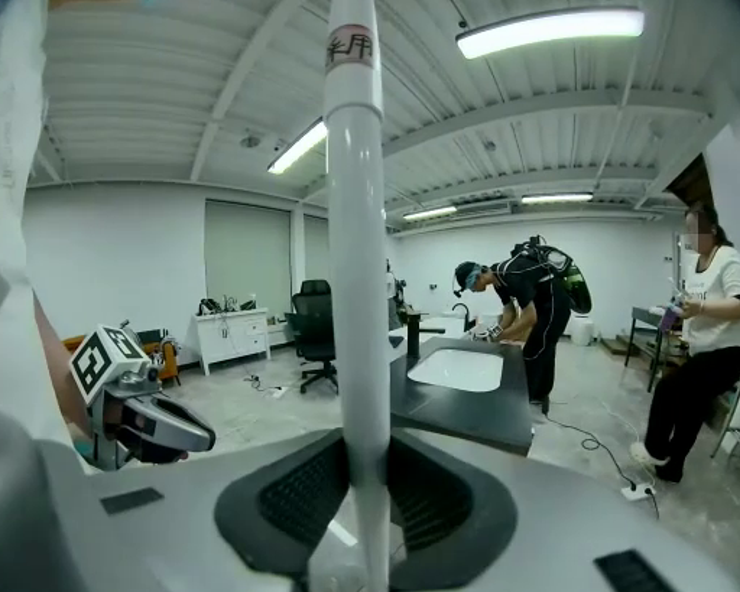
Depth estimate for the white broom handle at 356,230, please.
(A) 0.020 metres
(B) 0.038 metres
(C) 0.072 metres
C
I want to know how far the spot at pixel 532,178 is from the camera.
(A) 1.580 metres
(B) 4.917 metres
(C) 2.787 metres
C
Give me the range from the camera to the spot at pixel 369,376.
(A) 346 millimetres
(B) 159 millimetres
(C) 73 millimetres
C
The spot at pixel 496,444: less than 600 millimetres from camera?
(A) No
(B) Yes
B
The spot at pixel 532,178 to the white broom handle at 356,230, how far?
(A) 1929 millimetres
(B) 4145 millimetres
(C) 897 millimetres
B
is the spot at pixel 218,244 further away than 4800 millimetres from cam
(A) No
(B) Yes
A
